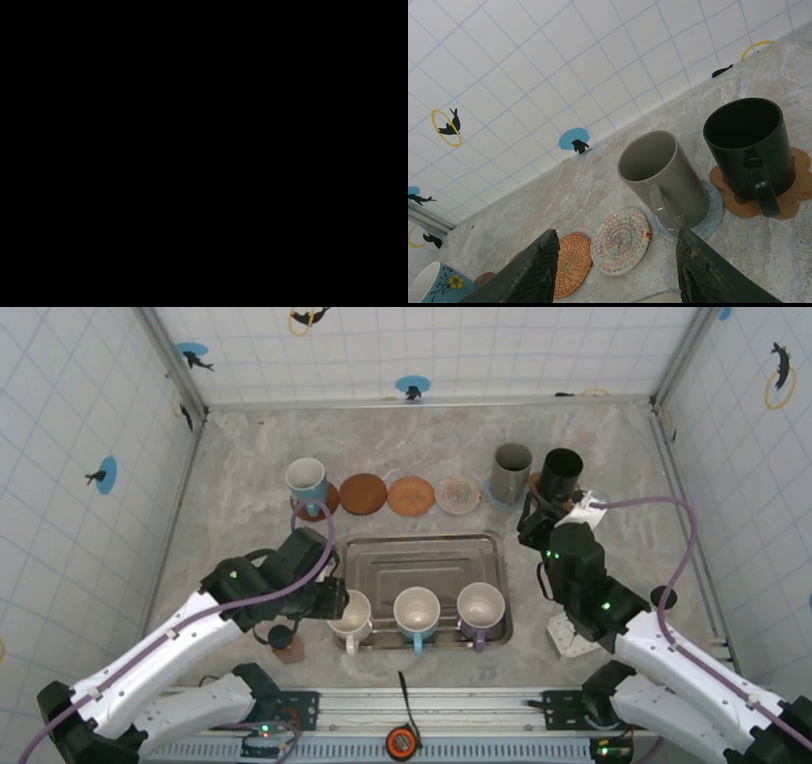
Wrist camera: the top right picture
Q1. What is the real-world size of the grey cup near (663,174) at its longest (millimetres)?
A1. 132 millimetres

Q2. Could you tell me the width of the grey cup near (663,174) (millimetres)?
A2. 73 millimetres

